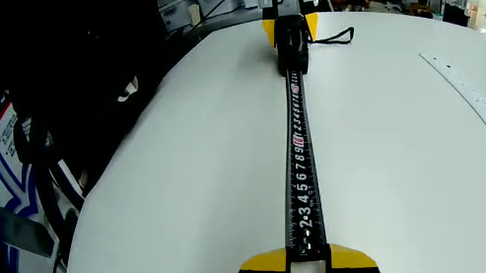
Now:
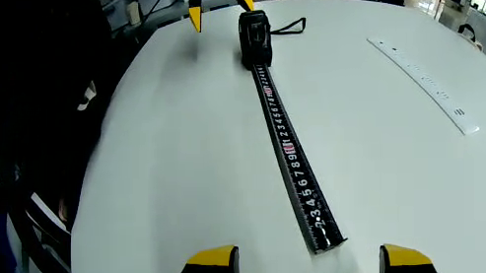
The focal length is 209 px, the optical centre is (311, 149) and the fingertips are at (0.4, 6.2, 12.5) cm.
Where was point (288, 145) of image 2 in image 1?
[298, 138]
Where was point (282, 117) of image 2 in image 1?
[301, 113]
